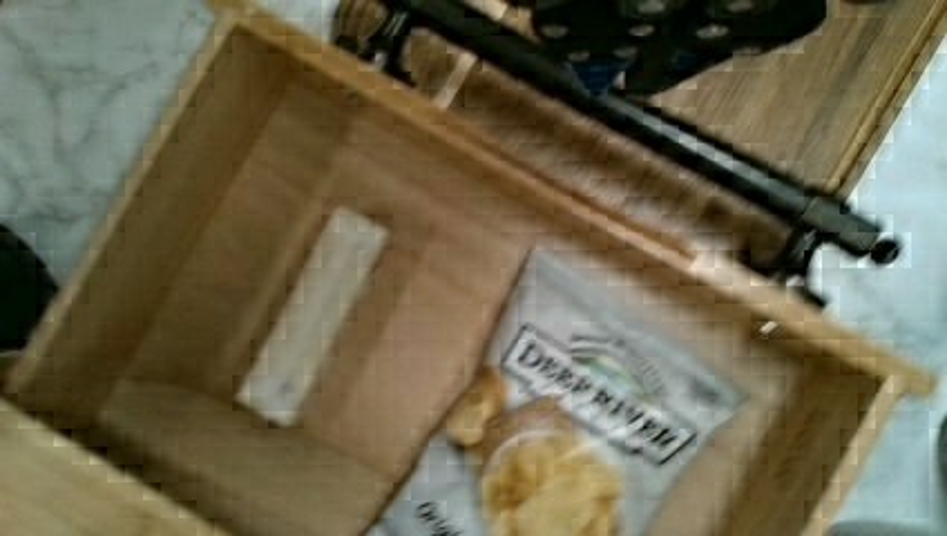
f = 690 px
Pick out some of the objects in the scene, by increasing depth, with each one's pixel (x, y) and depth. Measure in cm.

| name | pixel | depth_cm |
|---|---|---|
| black round object | [885, 251] | 32.8 |
| chip bag | [579, 416] | 34.8 |
| white rectangular block | [349, 244] | 36.4 |
| wooden drawer | [144, 353] | 39.7 |
| black round object | [27, 289] | 41.5 |

